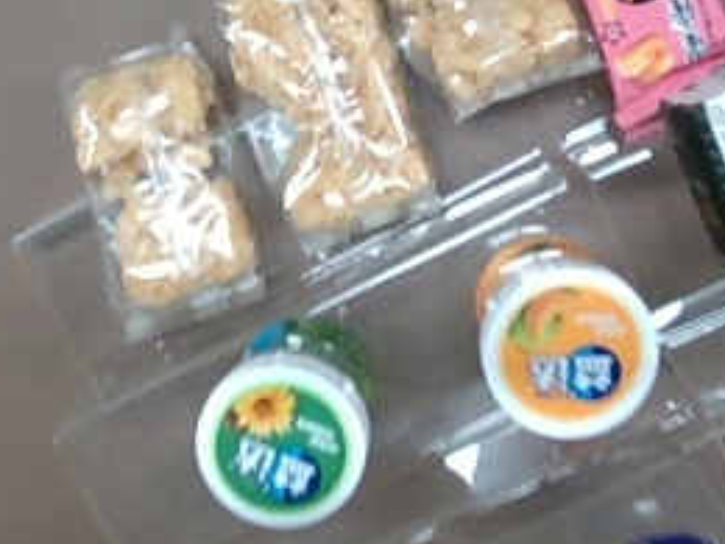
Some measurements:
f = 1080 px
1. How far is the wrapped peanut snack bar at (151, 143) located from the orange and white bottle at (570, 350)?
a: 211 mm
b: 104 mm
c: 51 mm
a
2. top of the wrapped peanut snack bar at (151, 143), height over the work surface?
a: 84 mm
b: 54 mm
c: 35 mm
b
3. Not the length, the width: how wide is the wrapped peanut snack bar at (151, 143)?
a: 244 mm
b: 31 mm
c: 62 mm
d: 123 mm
c
